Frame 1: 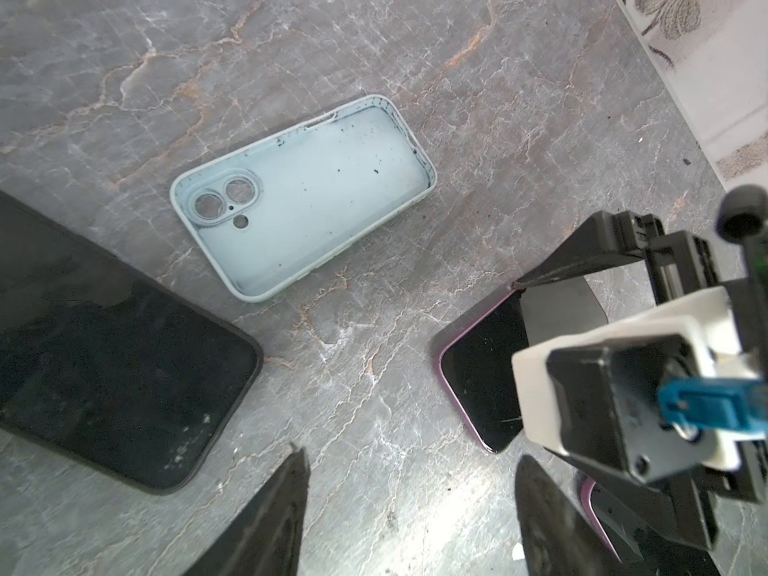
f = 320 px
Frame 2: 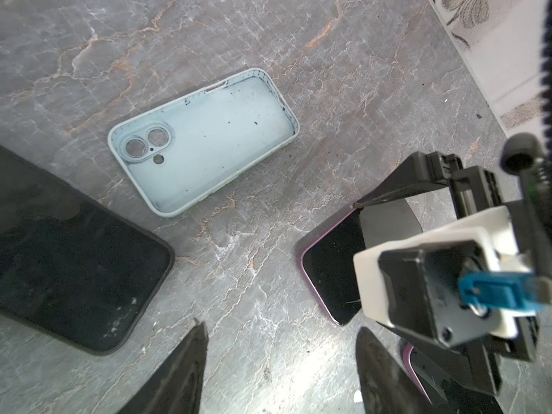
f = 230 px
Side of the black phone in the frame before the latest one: left.
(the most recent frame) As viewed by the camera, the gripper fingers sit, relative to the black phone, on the right.
